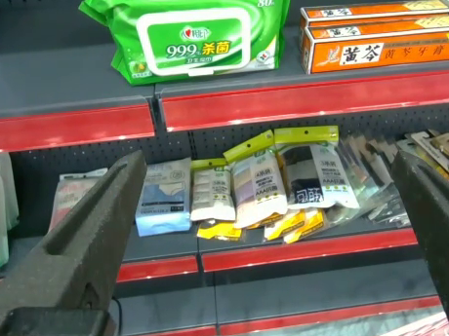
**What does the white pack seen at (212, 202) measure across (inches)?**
Maybe 3.4 inches.

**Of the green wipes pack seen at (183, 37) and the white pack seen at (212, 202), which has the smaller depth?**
The green wipes pack is nearer the lens.

